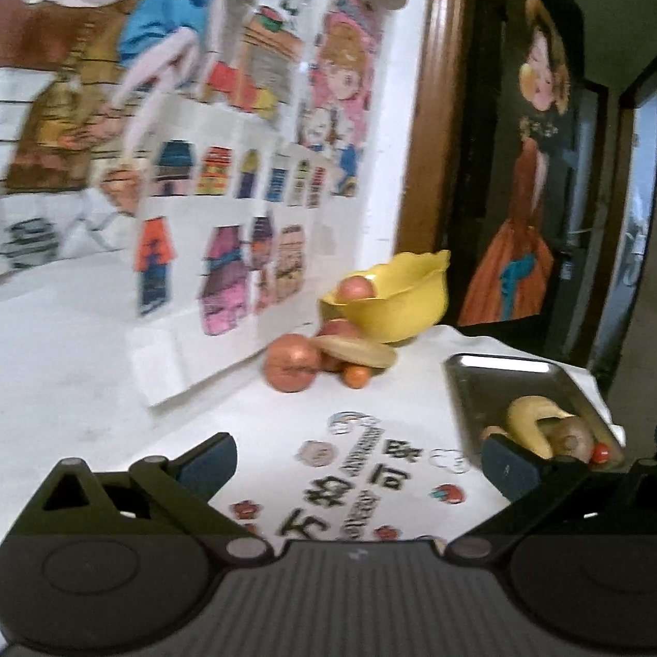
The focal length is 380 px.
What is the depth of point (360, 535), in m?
0.262
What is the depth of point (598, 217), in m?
2.089
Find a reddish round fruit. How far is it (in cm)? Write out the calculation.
Position in the image: (294, 361)
Edge pixels: (287, 392), (297, 334)
Span in pixels = sqrt((297 - 287)^2 + (392 - 334)^2) = 59 px
True span ≈ 6.8 cm
Depth = focal length * true span / span in pixels = 380 * 6.8 / 59 = 43.8 cm
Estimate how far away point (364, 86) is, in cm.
56.4
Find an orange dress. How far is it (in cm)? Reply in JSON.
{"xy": [518, 237], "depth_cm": 115.1}
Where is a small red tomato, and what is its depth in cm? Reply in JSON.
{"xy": [601, 452], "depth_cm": 35.5}
